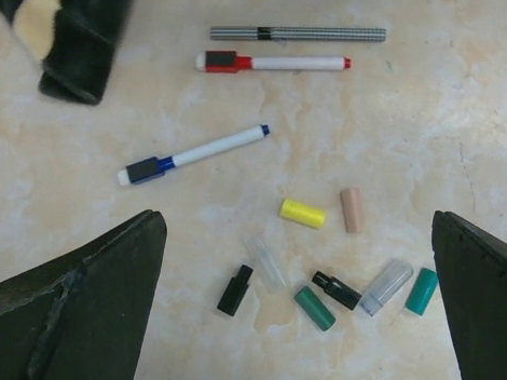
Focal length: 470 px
Input: Estimate the left/right move needed to align the gripper with the red-ended pen @ 214,60. I need it in cm.
Output: Left 6.0 cm
Input: Is the gripper to the left of the blue marker @ 150,168 in the image? Reply YES or NO.
Output: NO
Input: How far am I from the yellow cap @ 297,212, measured at the fingertips, in cm?
Output: 17.1 cm
Input: How far must you still advance to be level with the blue marker @ 150,168, in cm?
Output: 12.6 cm
Input: How far away does the red-ended pen @ 214,60 sit from the point where this was shot, in cm?
Output: 33.6 cm
Input: Could you tell me how far to the left or right the teal cap @ 306,298 is from the fingers, in cm?
Output: Right 0.7 cm
